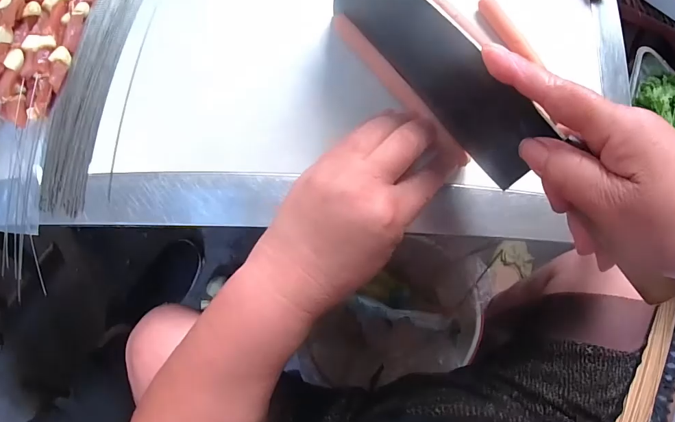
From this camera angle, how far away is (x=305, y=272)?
24.2 centimetres

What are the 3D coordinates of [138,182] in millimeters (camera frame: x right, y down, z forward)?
(-151, -25, 292)

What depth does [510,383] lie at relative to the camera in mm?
413

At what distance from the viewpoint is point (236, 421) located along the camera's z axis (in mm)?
243

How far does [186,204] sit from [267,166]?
6.4cm

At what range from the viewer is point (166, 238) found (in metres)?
0.80

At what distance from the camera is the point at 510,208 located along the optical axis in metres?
0.30

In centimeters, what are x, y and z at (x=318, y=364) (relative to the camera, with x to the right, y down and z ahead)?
(-3.0, 20.0, 53.2)

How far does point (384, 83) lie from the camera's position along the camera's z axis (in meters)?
0.30

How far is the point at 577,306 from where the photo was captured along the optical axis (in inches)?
15.69

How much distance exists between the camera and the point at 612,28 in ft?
1.09

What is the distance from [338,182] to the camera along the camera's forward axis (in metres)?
0.24

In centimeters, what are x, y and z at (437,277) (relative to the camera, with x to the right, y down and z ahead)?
(15.6, 10.5, 64.2)
